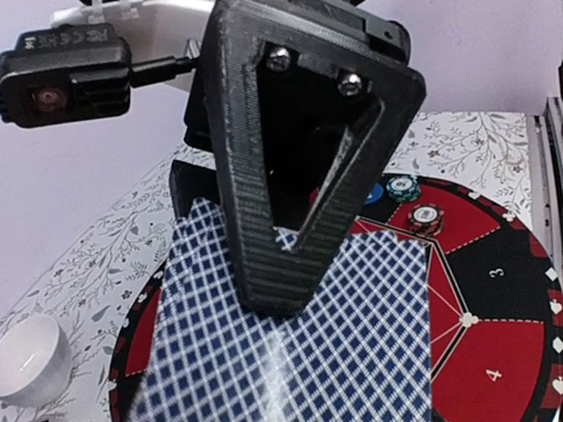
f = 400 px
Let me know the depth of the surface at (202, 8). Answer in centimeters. 13 cm
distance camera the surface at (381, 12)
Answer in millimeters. 652 mm
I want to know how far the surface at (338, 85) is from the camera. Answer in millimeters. 106 mm
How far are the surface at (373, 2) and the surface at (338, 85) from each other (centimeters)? 66 cm
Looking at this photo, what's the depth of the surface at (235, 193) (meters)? 0.10 m
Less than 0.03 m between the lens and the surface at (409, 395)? no
